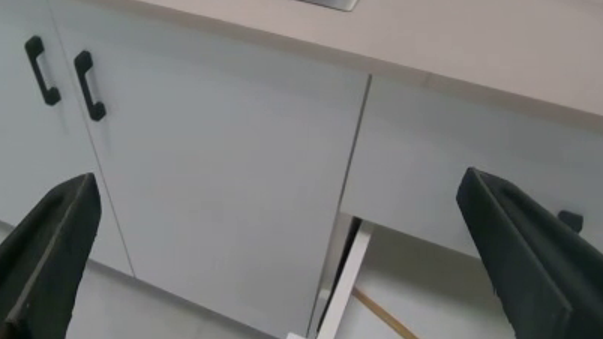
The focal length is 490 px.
Question: Depth comparison between the surface at (569, 92) and the surface at (270, 219): which is farther?
Answer: The surface at (270, 219)

Question: distance from camera to the surface at (383, 213)?
Answer: 56.5cm

Question: What's the as-the-crow-flies distance from the surface at (270, 219) to the surface at (194, 48)?
Answer: 24.8cm

Question: How far does the camera sit from the surface at (249, 3)?
Answer: 48.0cm

Question: In this picture, how far from the camera is the surface at (347, 122)?
Answer: 49.1cm

